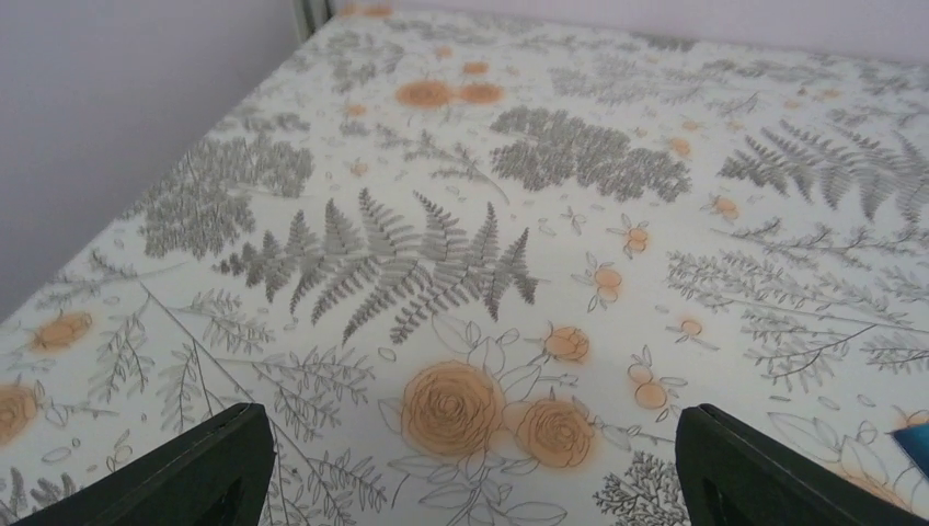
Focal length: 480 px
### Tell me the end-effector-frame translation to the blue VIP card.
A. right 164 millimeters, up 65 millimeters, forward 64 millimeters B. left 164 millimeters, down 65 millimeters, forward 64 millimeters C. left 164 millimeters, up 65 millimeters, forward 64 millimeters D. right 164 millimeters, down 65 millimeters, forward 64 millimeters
D. right 164 millimeters, down 65 millimeters, forward 64 millimeters

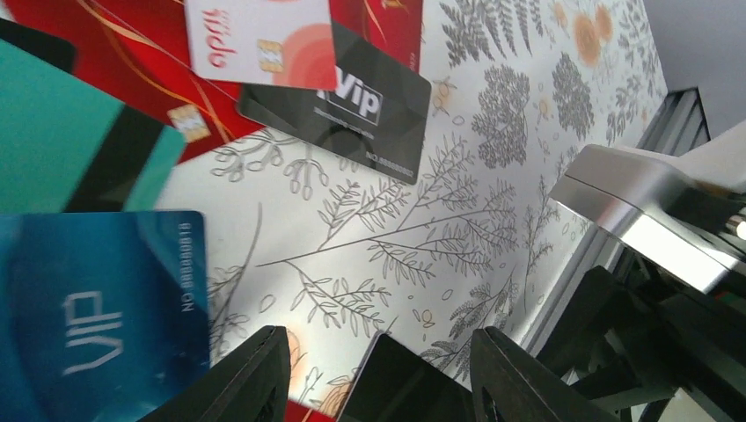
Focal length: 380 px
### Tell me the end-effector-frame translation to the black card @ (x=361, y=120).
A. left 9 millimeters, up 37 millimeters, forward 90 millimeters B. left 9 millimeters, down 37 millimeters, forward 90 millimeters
A. left 9 millimeters, up 37 millimeters, forward 90 millimeters

